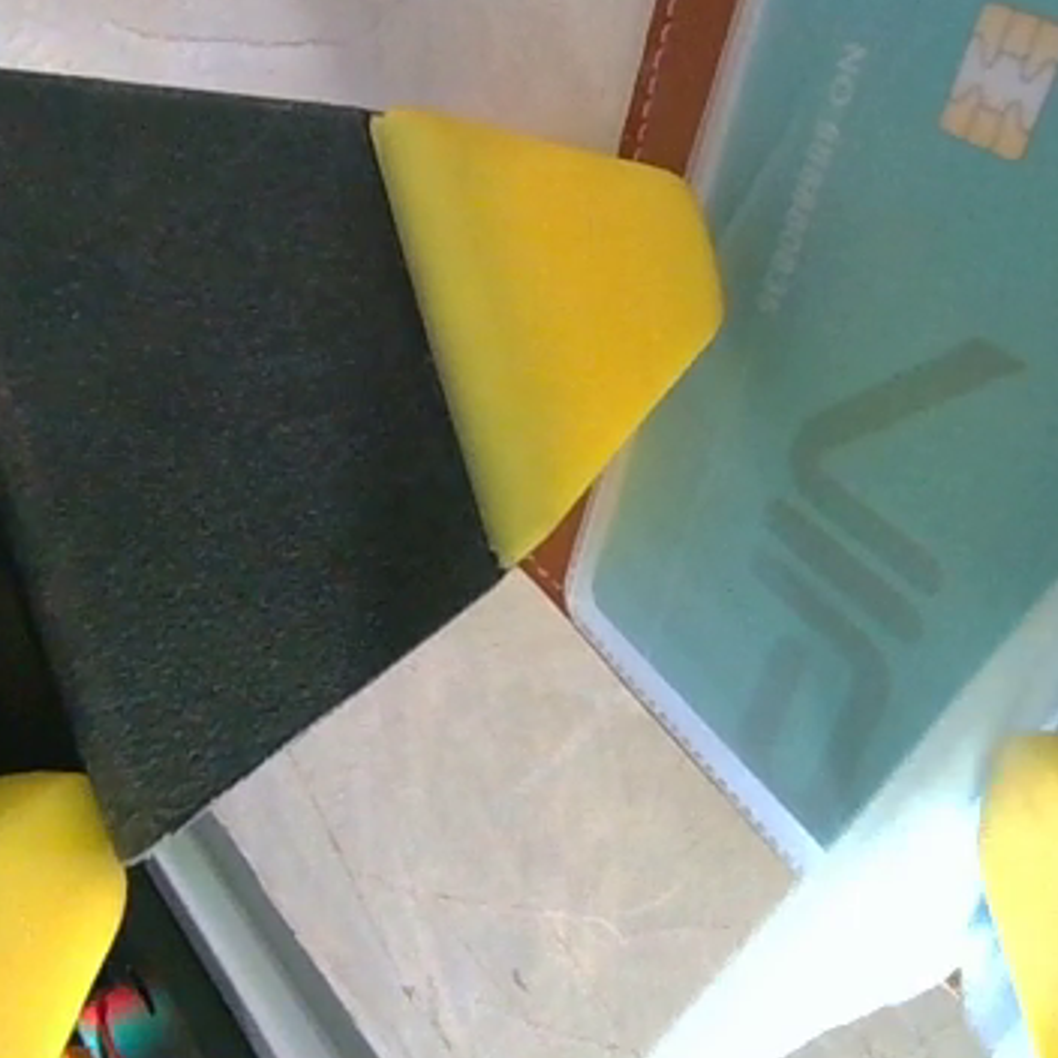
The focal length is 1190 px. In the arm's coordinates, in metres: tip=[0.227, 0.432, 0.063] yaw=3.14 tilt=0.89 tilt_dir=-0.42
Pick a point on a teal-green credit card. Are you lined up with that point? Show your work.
Teal-green credit card: pixel (1005, 323)
Where the gripper would land, going straight down: (867, 644)
Gap right in the picture ≈ 0.014 m
Gap up in the picture ≈ 0.035 m
Picture right, in the arm's axes = (cos(yaw), sin(yaw)) = (cos(3.14), sin(3.14)) = (-1.000, 0.002)
Picture up, in the arm's axes = (-sin(yaw), cos(yaw)) = (-0.002, -1.000)
Move = gap right × picture right + gap up × picture up = 0.014 × (-1.000, 0.002) + 0.035 × (-0.002, -1.000) = (-0.014, -0.035) m
Goal = tip + move = (0.227, 0.432) + (-0.014, -0.035) = (0.213, 0.397) m
Distance to move = √((-0.014)² + (-0.035)²) = 0.038 m
Lined up (within 0.02 m)? 0.038 ≥ 0.02, so no
